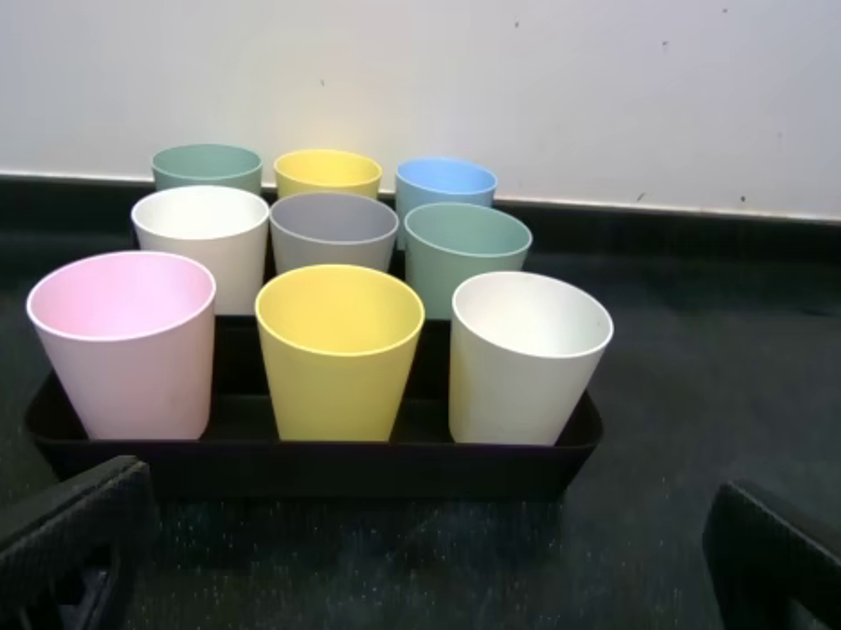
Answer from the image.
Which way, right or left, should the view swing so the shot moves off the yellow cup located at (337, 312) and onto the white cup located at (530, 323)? Right.
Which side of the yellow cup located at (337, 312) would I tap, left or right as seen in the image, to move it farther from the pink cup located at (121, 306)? Left.
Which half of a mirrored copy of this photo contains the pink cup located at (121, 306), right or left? Right.
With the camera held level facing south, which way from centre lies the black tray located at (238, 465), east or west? East.
